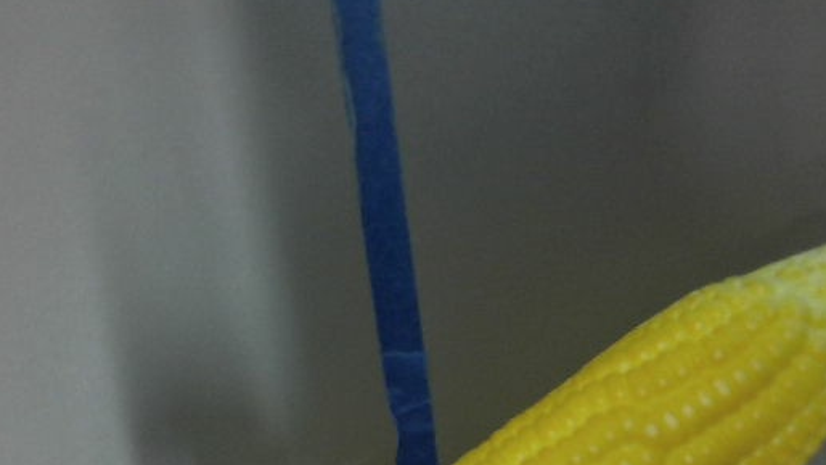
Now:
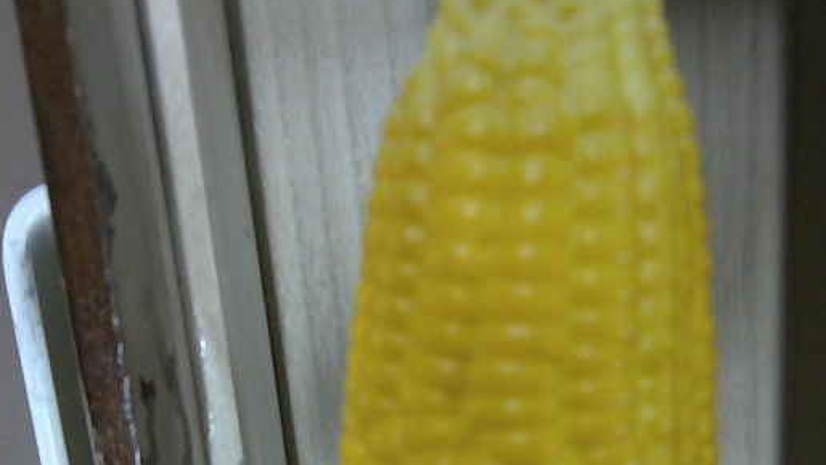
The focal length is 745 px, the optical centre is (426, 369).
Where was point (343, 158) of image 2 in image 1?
out of view
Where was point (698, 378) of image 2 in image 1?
moved
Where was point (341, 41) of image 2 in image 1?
out of view
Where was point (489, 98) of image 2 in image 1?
moved
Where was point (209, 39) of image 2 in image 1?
out of view
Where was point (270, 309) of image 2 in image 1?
out of view
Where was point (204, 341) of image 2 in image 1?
out of view
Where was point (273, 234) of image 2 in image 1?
out of view
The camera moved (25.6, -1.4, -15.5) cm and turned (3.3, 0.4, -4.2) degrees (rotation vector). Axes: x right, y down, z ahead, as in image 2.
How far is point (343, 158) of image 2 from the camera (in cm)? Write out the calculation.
Match in image 1: out of view, so can't triangulate
Depth by eye ≈ 13.4 cm
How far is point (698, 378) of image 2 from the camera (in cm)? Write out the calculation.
Match in image 1: it moved, so can't triangulate
Depth by eye ≈ 8.8 cm
